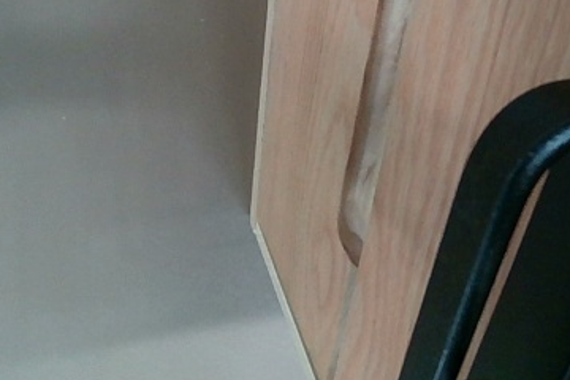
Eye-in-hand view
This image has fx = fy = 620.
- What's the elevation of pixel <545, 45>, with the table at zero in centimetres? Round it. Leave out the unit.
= 23
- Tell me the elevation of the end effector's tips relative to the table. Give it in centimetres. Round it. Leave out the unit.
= 24
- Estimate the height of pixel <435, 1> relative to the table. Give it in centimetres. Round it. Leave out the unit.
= 18
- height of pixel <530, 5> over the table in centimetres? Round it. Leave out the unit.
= 22
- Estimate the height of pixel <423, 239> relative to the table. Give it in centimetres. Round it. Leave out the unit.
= 20
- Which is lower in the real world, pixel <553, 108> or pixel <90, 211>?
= pixel <90, 211>
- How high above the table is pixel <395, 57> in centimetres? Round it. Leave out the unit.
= 16
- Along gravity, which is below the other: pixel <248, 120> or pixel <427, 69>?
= pixel <248, 120>
